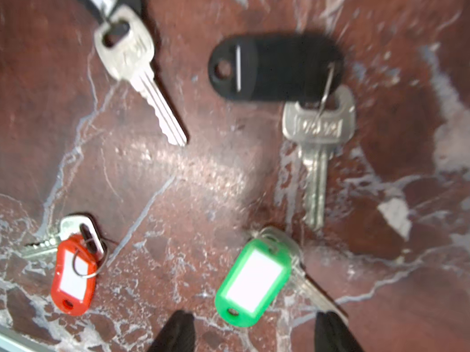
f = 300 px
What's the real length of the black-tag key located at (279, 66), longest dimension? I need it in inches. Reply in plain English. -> Approximately 1.9 inches.
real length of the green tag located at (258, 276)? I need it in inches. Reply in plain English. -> That's around 1.6 inches.
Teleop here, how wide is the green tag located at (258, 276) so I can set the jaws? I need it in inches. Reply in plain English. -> 0.8 inches
